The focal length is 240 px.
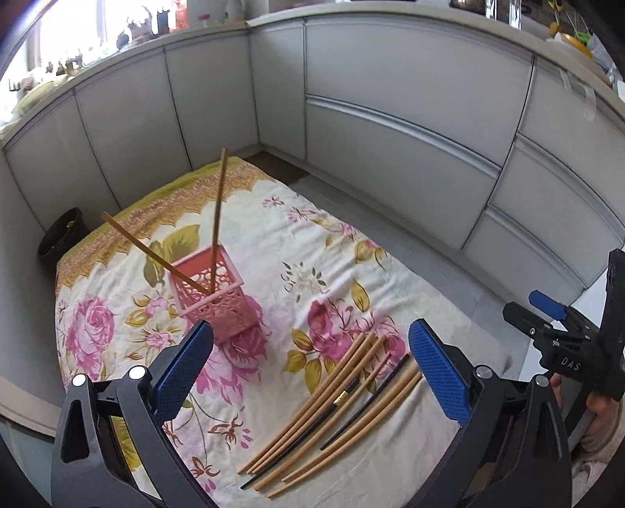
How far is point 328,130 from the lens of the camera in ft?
2.673

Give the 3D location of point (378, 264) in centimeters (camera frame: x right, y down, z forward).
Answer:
(10.3, 1.4, 37.0)

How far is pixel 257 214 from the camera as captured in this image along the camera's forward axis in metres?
0.454

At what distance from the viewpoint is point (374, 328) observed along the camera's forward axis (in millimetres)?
303

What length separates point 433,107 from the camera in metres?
0.485

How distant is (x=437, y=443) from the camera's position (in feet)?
0.630

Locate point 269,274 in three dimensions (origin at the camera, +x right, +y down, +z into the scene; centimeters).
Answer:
(-6.6, 2.9, 36.5)

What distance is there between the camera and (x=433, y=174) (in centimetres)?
61.1

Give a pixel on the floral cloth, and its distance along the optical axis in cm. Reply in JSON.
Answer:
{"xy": [312, 250], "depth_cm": 39.4}

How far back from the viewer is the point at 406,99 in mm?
527

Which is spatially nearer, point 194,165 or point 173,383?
point 173,383

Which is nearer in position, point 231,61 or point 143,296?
point 143,296

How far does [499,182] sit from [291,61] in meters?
0.828

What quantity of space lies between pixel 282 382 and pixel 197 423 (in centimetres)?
12.5

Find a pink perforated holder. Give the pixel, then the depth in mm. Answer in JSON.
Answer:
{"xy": [213, 296], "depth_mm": 224}

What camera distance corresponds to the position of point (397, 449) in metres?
0.196

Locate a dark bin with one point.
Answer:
[63, 238]

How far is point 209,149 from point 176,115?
0.265 metres

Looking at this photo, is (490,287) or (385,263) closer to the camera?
(385,263)

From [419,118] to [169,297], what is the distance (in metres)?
0.715
